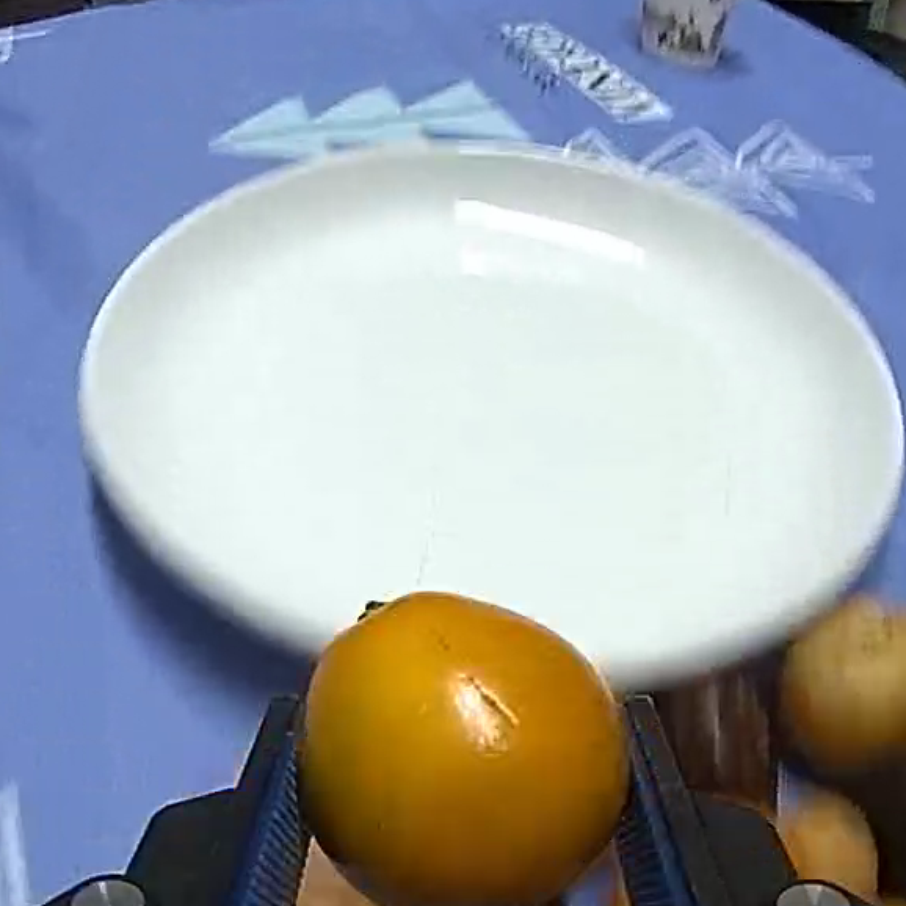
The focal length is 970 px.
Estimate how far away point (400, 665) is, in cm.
9.9
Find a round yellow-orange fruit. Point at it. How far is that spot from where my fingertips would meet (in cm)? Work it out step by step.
Where the fingertips would meet: at (461, 730), depth ≈ 13.1 cm
Round yellow-orange fruit: at (463, 751), depth ≈ 9.2 cm
Forward = object depth - fingertip depth = 9.2 - 13.1 = -3.9 cm
Right of the fingertips ≈ 0.0 cm
Down from the fingertips ≈ -0.8 cm
Distance = sqrt(forward^2 + right^2 + down^2) = sqrt((-3.9)^2 + 0.0^2 + (-0.8)^2) = 4.0 cm
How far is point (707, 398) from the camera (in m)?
0.32
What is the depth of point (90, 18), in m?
0.60
